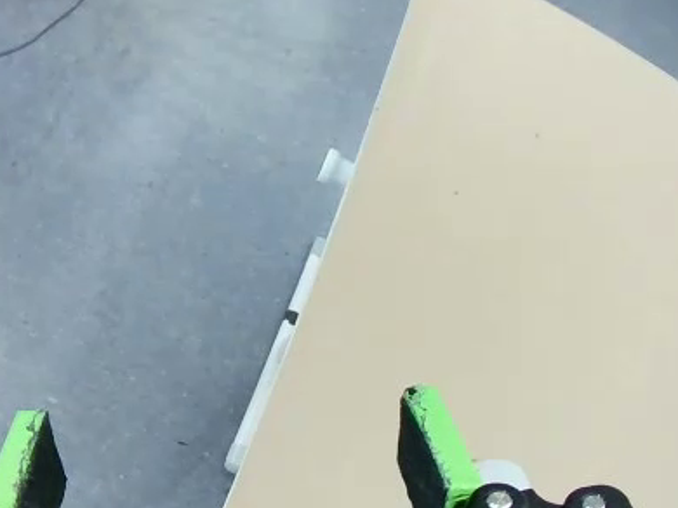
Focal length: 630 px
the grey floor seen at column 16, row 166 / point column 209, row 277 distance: 0.54 m
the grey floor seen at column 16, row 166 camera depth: 1.32 m
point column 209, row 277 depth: 1.33 m
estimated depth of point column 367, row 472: 0.38 m
